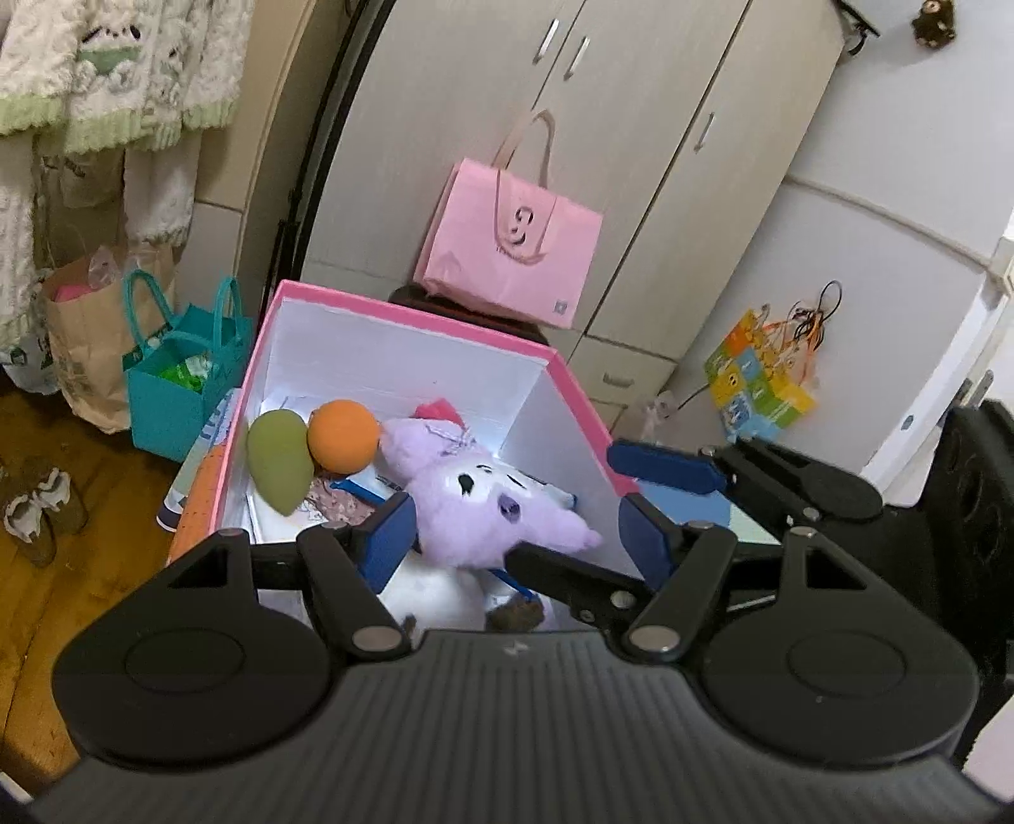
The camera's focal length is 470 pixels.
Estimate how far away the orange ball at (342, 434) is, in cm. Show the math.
Physical span ≈ 3.9 cm
Endpoints: (336, 473), (349, 400)
Span in pixels = √((349 − 336)² + (473 − 400)²) = 74 px
Depth = focal length × physical span / span in pixels = 470 × 3.9 / 74 = 24.8 cm
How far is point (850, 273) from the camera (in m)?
0.835
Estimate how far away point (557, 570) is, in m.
0.145
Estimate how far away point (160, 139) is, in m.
0.564
